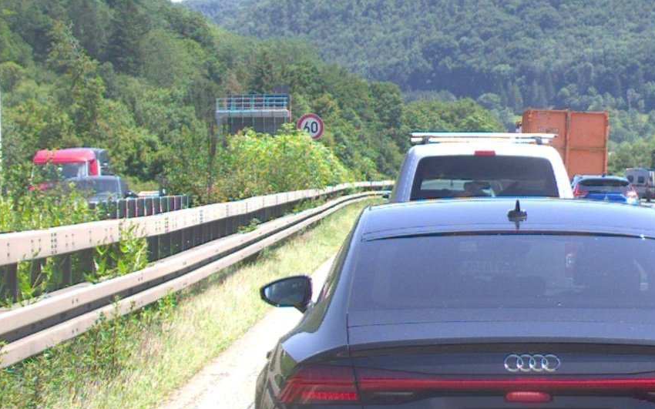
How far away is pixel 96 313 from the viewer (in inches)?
701

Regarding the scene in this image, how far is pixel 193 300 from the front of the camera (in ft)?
75.9

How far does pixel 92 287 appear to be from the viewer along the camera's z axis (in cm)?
1745

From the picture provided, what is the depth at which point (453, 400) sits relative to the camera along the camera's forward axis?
27.4 ft

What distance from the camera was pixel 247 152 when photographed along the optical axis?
180ft

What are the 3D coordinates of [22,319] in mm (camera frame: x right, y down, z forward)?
(-1663, 624, 14501)

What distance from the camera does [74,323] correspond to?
55.3 ft

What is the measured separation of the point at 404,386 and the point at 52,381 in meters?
6.15

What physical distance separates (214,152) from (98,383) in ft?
127

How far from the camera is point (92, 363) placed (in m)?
16.0

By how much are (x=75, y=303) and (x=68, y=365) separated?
778 mm

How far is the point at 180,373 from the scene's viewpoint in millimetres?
18048

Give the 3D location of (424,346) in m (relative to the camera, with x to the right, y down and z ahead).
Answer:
(0.30, 0.44, 8.25)

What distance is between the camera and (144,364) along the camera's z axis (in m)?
17.8

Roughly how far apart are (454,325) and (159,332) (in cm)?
1128

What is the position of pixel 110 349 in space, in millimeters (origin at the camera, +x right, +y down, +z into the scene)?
(-1439, 954, 17600)
